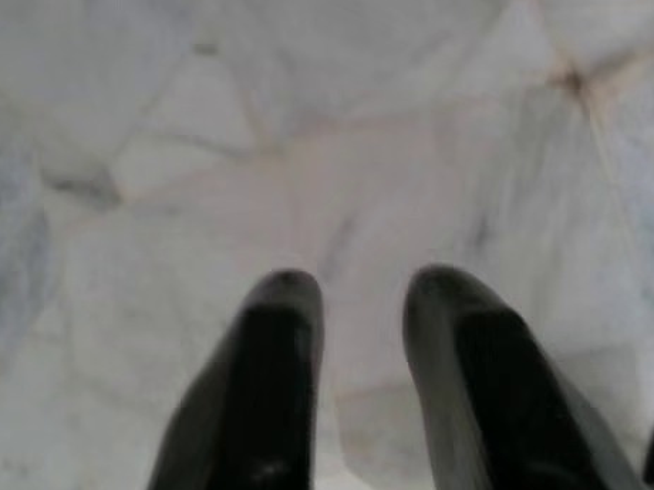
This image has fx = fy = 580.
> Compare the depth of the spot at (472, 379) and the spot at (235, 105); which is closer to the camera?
The spot at (472, 379)
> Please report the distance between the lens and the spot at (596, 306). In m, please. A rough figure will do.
0.66m
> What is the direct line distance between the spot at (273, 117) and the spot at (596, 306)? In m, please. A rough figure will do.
0.47m
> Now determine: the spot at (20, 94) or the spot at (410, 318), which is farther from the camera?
The spot at (20, 94)
